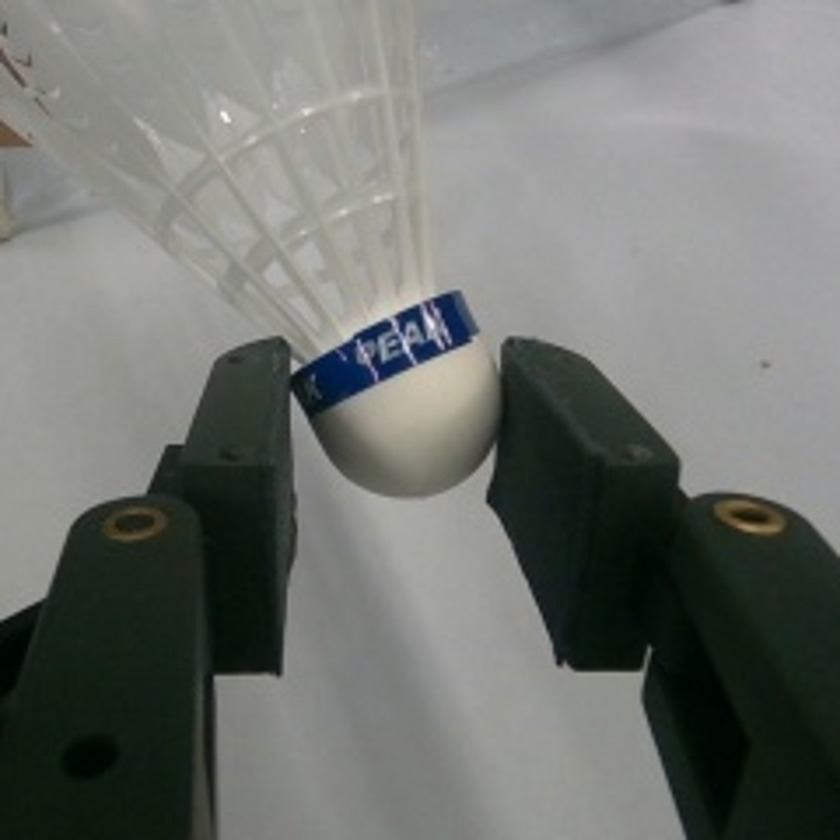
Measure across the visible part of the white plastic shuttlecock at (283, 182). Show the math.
Actual size ≈ 4.0 cm
Edges: (195, 268), (414, 57)
Apparent size = √((414 − 195)² + (268 − 57)²) = 304 px
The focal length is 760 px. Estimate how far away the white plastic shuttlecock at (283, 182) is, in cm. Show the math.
Distance from the camera = focal length × actual size ÷ apparent size = 760 × 4.0 ÷ 304 = 10.0 cm
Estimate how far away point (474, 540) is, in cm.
16.8
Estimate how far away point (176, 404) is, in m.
0.18
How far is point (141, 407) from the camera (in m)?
0.18
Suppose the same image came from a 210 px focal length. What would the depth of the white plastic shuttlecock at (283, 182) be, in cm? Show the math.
Distance from the camera = focal length × actual size ÷ apparent size = 210 × 4.0 ÷ 304 = 2.8 cm
